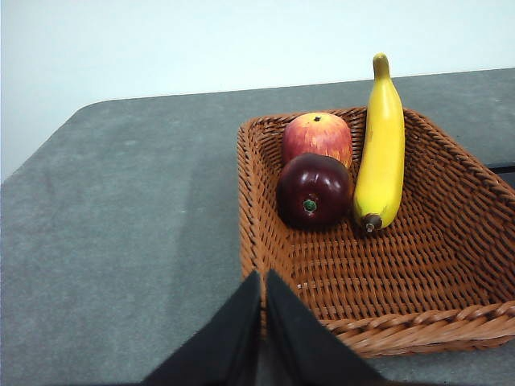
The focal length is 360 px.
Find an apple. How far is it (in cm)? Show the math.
Location: (317, 136)
Endpoints: (283, 136), (351, 141)
Size in the image = √((351 − 283)² + (141 − 136)²) = 68 px
Actual size ≈ 6.4 cm
Depth = focal length × actual size ÷ size in the image = 360 × 6.4 ÷ 68 = 33.9 cm
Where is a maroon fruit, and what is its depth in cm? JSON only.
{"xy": [314, 190], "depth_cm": 29.0}
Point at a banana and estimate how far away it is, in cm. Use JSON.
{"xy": [381, 145], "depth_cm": 34.1}
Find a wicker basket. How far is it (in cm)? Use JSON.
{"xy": [419, 322], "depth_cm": 18.2}
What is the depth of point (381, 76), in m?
0.373
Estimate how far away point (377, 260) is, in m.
0.285
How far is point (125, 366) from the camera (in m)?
0.228
